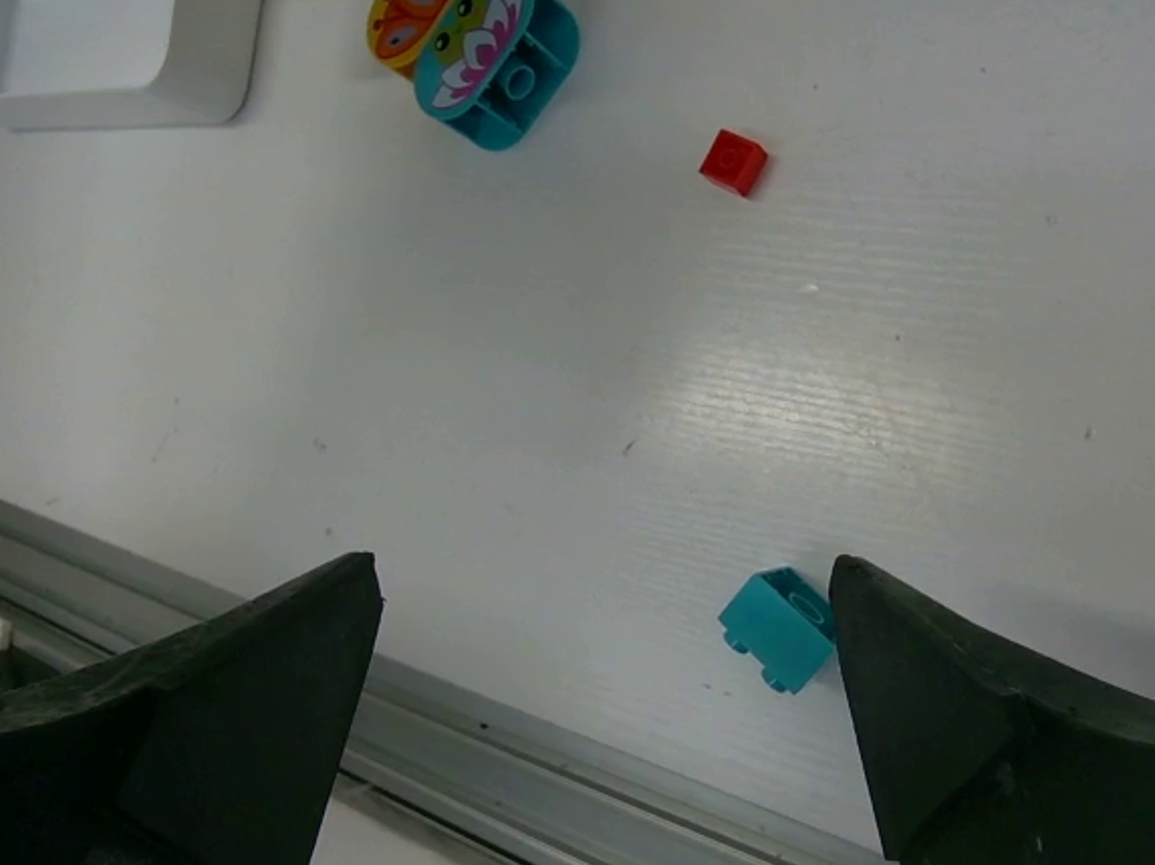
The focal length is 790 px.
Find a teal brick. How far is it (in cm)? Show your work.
Pixel: (781, 628)
Endpoints: (742, 588), (824, 666)
Span in pixels = √((824 − 742)² + (666 − 588)²) = 113 px
True span ≈ 3.1 cm
Depth = focal length × true span / span in pixels = 790 × 3.1 / 113 = 21.7 cm
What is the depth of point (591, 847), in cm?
29.4
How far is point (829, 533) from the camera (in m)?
0.25
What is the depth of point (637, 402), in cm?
28.5
